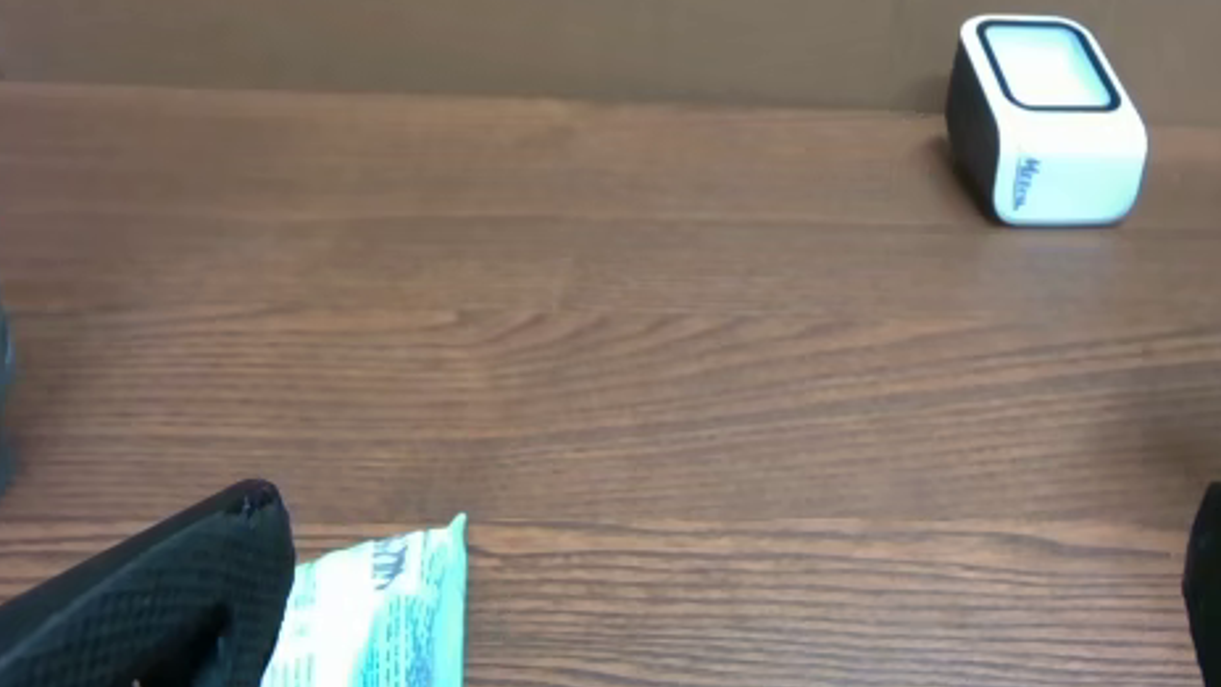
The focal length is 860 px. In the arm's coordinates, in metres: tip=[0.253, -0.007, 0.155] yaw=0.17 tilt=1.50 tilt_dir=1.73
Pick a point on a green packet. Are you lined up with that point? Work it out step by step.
Green packet: at (372, 622)
Spot straight below the gripper: below the image
Gap right in the image ≈ -0.084 m
Gap up in the image ≈ 0.078 m
Image right, in the arm's axes = (cos(yaw), sin(yaw)) = (cos(0.17), sin(0.17)) = (0.986, 0.169)
Image up, in the arm's axes = (-sin(yaw), cos(yaw)) = (-0.169, 0.986)
Move = gap right × image right + gap up × image up = -0.084 × (0.986, 0.169) + 0.078 × (-0.169, 0.986) = (-0.096, 0.063) m
Target = tip + move = (0.253, -0.007) + (-0.096, 0.063) = (0.157, 0.056) m
Length of the move = √((-0.096)² + 0.063²) = 0.115 m
Lined up (within 0.02 m)? 0.115 ≥ 0.02, so no
